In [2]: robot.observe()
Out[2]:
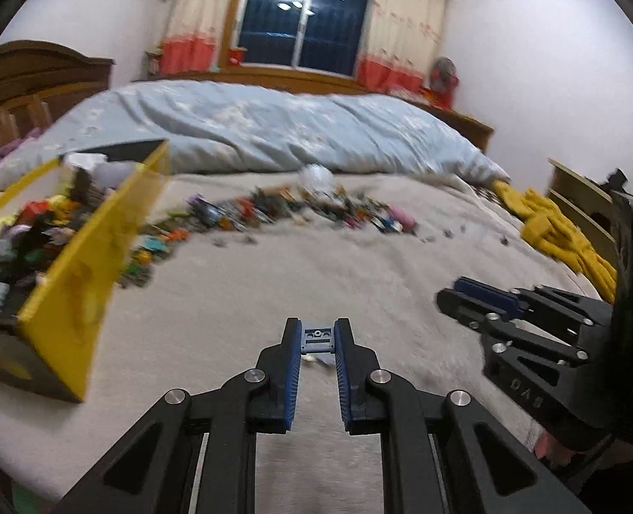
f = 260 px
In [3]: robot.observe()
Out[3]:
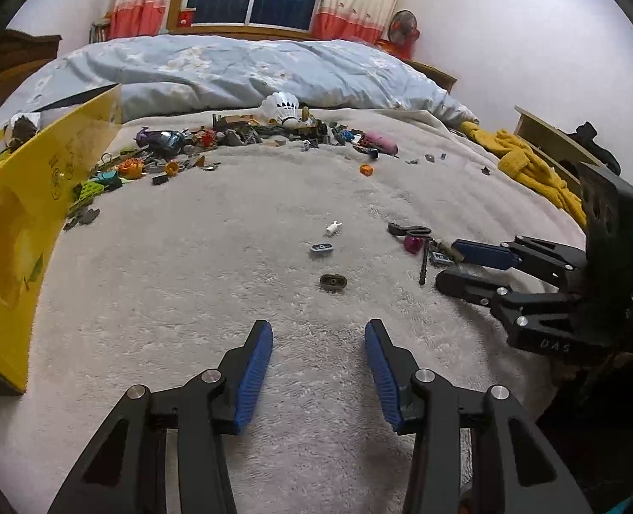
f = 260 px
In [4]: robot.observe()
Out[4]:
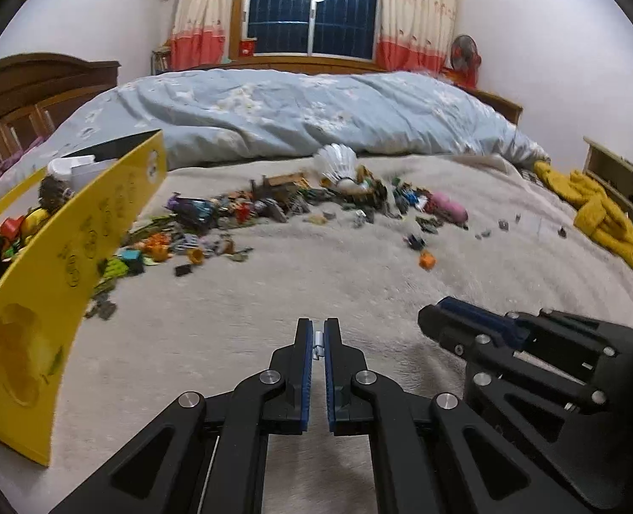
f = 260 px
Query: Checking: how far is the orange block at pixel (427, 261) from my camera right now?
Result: 22.2 cm
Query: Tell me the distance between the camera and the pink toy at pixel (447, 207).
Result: 31.5 cm
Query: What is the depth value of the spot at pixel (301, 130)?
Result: 45.9 cm
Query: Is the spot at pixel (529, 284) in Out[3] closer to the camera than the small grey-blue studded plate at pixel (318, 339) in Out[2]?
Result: No
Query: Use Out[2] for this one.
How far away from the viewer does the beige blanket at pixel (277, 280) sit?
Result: 27.1 cm
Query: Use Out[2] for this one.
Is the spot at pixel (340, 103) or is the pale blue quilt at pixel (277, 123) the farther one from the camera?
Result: The spot at pixel (340, 103)
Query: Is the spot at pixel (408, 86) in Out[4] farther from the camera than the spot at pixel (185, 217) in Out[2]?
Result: Yes
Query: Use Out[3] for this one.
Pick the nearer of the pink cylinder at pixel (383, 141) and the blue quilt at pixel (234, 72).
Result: The pink cylinder
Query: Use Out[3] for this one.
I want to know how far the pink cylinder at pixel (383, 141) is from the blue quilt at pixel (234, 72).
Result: 37.4 cm
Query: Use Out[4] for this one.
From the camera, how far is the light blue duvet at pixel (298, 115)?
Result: 48.7 cm
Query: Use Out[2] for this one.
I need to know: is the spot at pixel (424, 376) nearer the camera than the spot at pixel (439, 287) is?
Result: Yes
